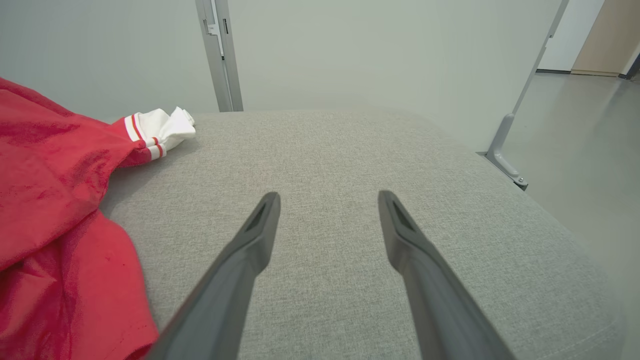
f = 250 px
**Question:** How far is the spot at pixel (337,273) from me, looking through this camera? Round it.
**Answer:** 20 cm.

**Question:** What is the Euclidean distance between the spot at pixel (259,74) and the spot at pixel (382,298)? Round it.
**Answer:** 67 cm.

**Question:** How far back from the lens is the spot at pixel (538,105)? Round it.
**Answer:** 237 cm.

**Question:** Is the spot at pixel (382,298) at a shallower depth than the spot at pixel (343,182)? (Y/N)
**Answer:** Y.

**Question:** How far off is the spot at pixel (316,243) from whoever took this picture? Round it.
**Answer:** 22 cm.

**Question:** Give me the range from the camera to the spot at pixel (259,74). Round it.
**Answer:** 70 cm.

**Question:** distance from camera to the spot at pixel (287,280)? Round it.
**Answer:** 20 cm.

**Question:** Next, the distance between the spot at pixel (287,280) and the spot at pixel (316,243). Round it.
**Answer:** 4 cm.

